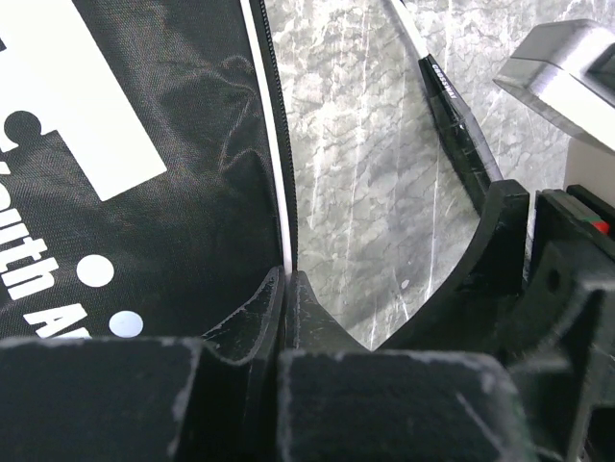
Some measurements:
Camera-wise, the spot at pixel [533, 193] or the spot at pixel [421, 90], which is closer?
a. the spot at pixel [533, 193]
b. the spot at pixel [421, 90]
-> b. the spot at pixel [421, 90]
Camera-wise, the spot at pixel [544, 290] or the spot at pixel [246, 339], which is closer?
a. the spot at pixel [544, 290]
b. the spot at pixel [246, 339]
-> b. the spot at pixel [246, 339]
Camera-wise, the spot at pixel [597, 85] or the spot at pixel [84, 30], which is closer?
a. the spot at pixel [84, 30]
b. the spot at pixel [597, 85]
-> b. the spot at pixel [597, 85]
